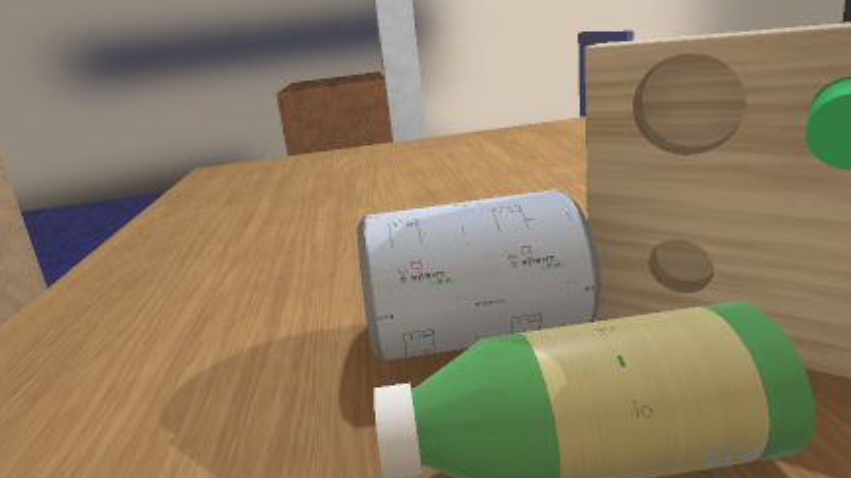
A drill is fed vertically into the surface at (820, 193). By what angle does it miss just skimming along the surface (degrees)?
0
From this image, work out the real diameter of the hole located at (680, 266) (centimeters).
2.8
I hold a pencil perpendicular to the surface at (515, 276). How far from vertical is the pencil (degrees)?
71
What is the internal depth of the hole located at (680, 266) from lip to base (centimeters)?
1.4
